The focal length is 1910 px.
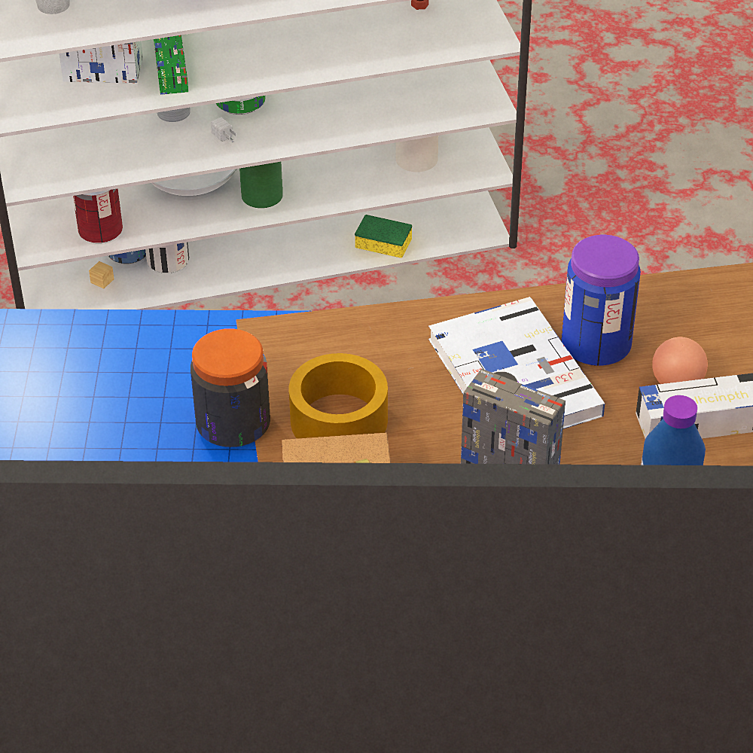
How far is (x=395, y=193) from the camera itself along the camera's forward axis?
3246mm

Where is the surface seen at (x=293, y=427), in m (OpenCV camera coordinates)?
(-0.085, 0.052, 1.940)

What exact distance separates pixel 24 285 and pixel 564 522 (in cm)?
217.0

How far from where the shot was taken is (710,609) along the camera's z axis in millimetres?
1321

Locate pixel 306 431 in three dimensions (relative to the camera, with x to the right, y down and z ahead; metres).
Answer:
(-0.071, 0.056, 1.917)

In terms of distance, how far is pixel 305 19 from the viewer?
3143 millimetres

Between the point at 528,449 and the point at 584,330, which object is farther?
the point at 584,330

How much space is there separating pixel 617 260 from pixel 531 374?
148 mm

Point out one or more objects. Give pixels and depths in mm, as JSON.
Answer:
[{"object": "ball", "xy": [679, 361], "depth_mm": 1948}]

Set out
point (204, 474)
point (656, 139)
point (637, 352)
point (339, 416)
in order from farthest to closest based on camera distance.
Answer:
point (656, 139), point (637, 352), point (339, 416), point (204, 474)

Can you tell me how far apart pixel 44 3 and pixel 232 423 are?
4.031 feet

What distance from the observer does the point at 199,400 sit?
74.78 inches

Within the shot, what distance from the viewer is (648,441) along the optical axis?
5.765 feet

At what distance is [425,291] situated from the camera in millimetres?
3281

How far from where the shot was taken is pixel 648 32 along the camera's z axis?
3834mm

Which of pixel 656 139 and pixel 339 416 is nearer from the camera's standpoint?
pixel 339 416

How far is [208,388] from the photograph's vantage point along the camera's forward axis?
1875mm

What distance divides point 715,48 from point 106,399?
2.153m
